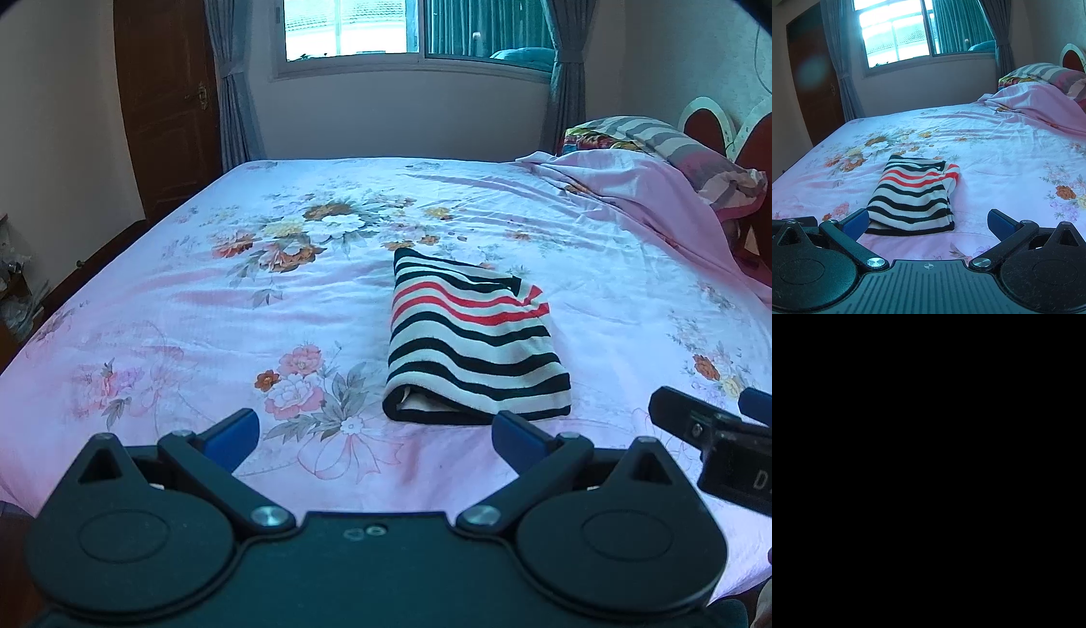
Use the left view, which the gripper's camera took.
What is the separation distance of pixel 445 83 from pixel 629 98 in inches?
44.63

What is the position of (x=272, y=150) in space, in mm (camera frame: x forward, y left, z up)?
(1940, 636, 1076)

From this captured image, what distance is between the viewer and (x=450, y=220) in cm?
77.3

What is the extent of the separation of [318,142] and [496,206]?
1453 millimetres

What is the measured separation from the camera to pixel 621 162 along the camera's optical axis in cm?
76.9

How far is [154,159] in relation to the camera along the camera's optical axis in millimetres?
1995

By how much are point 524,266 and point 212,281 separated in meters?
0.567

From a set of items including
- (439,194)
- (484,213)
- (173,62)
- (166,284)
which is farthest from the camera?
(173,62)

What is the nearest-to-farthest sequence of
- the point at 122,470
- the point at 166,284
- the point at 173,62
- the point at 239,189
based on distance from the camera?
the point at 122,470, the point at 166,284, the point at 239,189, the point at 173,62

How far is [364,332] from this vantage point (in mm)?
478

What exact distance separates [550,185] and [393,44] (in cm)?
140.0

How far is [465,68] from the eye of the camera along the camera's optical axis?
5.153ft

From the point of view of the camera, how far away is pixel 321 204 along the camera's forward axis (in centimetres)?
87.3

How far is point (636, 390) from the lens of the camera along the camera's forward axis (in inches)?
14.75

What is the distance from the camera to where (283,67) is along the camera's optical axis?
164.5 centimetres

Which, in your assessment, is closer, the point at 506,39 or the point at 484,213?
the point at 484,213

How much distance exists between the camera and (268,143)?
1.918m

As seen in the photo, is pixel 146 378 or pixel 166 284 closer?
pixel 146 378

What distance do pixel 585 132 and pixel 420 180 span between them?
65.8 cm

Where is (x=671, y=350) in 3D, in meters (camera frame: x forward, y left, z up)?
(0.424, -0.465, -0.034)

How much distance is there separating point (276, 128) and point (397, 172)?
3.987 ft

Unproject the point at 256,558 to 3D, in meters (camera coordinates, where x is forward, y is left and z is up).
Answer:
(0.049, 0.020, -0.039)

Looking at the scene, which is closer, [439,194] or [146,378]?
[146,378]
